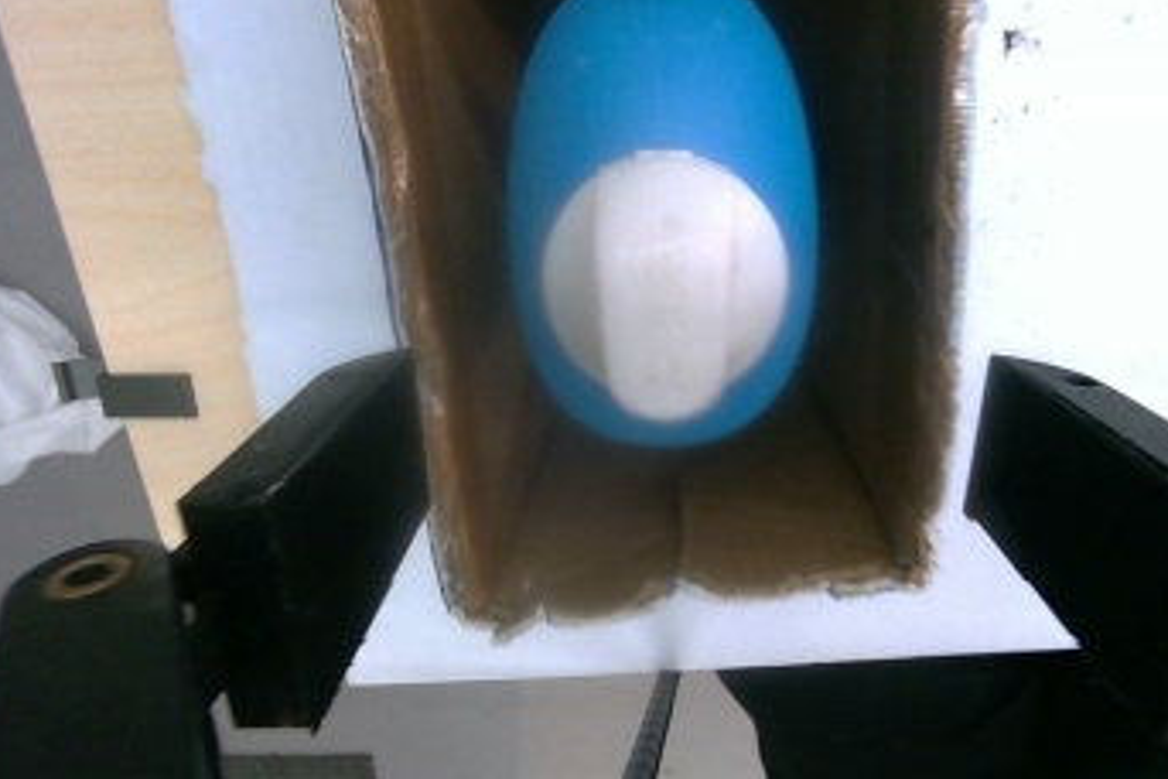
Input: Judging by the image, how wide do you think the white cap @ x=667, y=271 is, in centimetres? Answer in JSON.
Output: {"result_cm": 3.2}
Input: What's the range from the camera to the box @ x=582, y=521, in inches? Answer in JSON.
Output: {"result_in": 6.8}
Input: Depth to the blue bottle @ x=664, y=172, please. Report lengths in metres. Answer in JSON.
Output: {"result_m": 0.092}
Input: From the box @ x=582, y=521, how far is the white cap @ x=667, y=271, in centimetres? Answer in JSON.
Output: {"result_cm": 9.7}
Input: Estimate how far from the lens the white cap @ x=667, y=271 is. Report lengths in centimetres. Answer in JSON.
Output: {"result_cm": 8.9}
